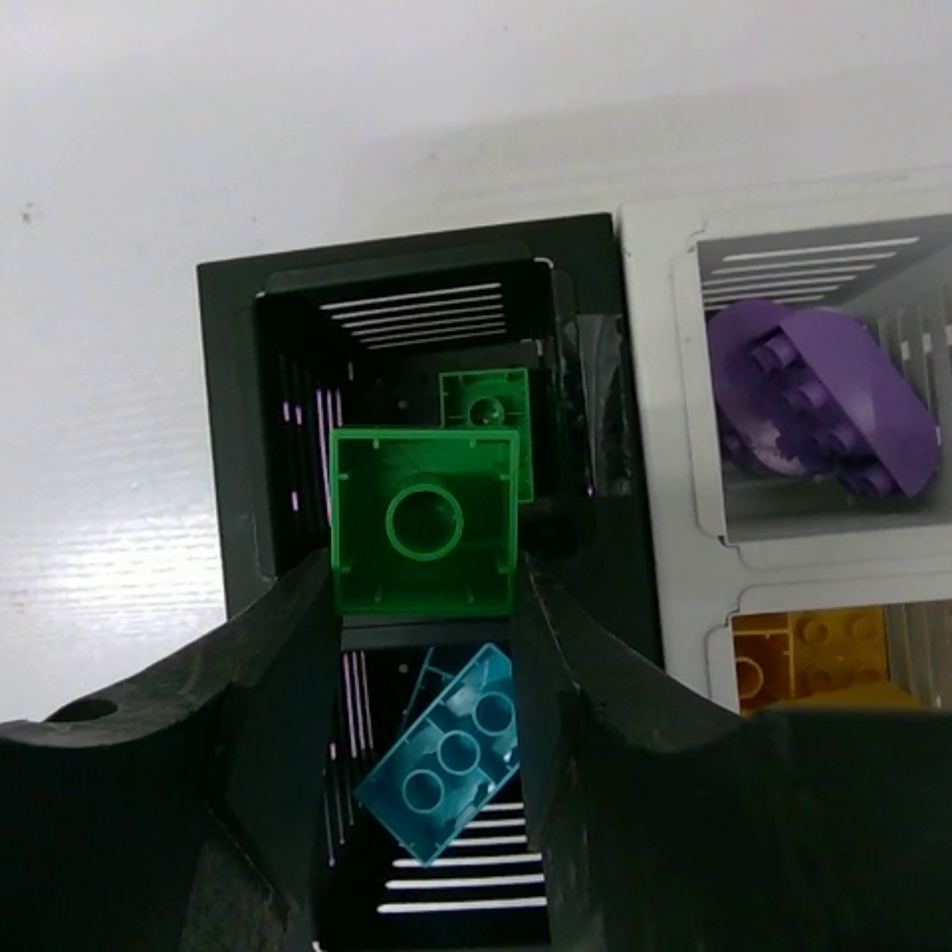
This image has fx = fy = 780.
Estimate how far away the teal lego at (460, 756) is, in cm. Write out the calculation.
Real size ≈ 3.2 cm
Edges: (416, 719), (500, 789)
Size in pixels = √((500 − 416)² + (789 − 719)²) = 109 px
Depth = focal length × real size / size in pixels = 780 × 3.2 / 109 = 22.9 cm
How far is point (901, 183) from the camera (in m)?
0.184
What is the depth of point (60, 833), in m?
0.050
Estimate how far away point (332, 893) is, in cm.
20.3
